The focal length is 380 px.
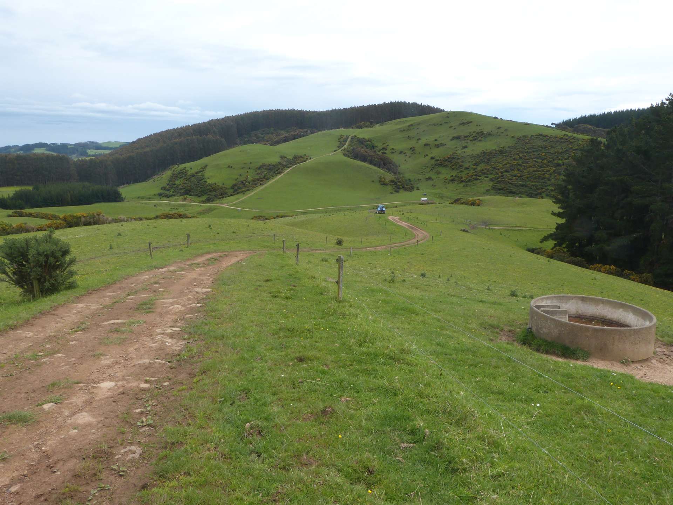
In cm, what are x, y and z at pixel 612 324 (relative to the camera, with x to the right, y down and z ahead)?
(1099, 285, 1508)

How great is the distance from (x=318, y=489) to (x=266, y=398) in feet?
8.24

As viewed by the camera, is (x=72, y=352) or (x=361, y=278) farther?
(x=361, y=278)

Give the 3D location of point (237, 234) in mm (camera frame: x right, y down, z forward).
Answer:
(-9779, -1748, 37406)

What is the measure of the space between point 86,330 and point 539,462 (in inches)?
452

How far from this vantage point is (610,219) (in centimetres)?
4831

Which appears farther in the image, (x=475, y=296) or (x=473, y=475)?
(x=475, y=296)

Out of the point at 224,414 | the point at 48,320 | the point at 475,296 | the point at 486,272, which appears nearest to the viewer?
the point at 224,414

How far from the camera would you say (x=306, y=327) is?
11.3 metres

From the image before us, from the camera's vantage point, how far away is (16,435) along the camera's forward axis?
5.97 metres

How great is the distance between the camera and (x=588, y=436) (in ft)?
23.1

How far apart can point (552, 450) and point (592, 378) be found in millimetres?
4354

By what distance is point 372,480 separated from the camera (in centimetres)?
529

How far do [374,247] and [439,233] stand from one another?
1237 centimetres

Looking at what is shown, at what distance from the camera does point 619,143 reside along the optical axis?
49031 millimetres

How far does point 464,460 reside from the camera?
18.2 feet

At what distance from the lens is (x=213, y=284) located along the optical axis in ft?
55.9

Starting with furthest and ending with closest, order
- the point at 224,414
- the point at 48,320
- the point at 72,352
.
the point at 48,320 > the point at 72,352 > the point at 224,414

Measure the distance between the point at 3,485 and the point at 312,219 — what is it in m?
55.2

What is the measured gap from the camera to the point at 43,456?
553 cm

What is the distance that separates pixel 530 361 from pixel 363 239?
110 feet

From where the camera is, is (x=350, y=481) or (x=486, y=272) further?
(x=486, y=272)

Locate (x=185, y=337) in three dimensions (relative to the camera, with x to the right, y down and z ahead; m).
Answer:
(-4.22, 2.36, 10.56)
